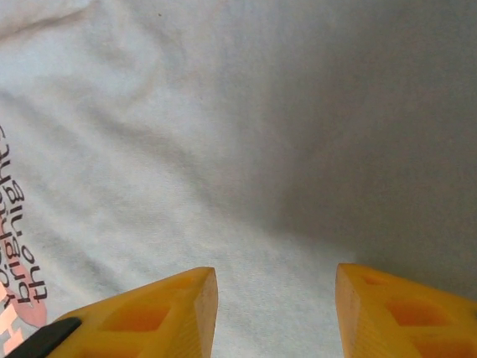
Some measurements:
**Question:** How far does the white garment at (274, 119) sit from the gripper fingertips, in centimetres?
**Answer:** 5.0 centimetres

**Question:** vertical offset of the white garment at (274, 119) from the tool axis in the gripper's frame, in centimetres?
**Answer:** up by 3.6 centimetres

